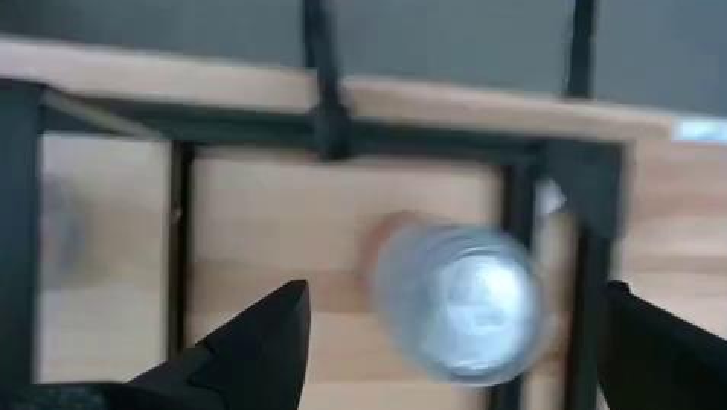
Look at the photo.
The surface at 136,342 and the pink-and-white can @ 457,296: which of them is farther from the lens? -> surface at 136,342
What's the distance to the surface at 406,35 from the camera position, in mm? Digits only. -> 1061
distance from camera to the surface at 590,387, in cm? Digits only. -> 30.7
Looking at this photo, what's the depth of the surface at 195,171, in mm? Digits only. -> 282
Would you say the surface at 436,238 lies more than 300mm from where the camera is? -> no
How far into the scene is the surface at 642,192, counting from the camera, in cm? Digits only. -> 32.6
